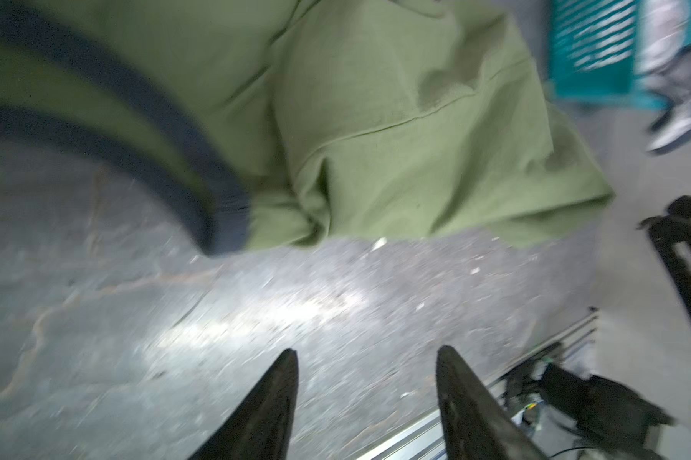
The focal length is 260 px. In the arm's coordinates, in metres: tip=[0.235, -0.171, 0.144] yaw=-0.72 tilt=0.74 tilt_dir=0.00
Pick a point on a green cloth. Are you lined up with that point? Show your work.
Green cloth: at (382, 123)
Where the gripper would land, going straight down: (272, 291)
Error right in the picture ≈ 0.049 m
Error up in the picture ≈ 0.108 m
Picture right, in the arm's axes = (cos(yaw), sin(yaw)) = (cos(-0.72), sin(-0.72)) = (0.752, -0.659)
Picture up, in the arm's axes = (-sin(yaw), cos(yaw)) = (0.659, 0.752)
Move = error right · picture right + error up · picture up = 0.049 · (0.752, -0.659) + 0.108 · (0.659, 0.752) = (0.108, 0.049) m
New position = tip + move = (0.235, -0.171) + (0.108, 0.049) = (0.343, -0.122) m
Distance to move = √(0.108² + 0.049²) = 0.119 m
Lined up (within 0.02 m)? 0.119 ≥ 0.02, so no
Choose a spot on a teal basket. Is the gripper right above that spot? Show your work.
Teal basket: at (595, 26)
Where the gripper would land, going straight down: (272, 291)
Error right in the picture ≈ 0.356 m
Error up in the picture ≈ 0.271 m
Picture right, in the arm's axes = (cos(yaw), sin(yaw)) = (cos(-0.72), sin(-0.72)) = (0.752, -0.659)
Picture up, in the arm's axes = (-sin(yaw), cos(yaw)) = (0.659, 0.752)
Move = error right · picture right + error up · picture up = 0.356 · (0.752, -0.659) + 0.271 · (0.659, 0.752) = (0.446, -0.031) m
New position = tip + move = (0.235, -0.171) + (0.446, -0.031) = (0.681, -0.202) m
Distance to move = √(0.446² + (-0.031)²) = 0.447 m
Lined up (within 0.02 m)? 0.447 ≥ 0.02, so no
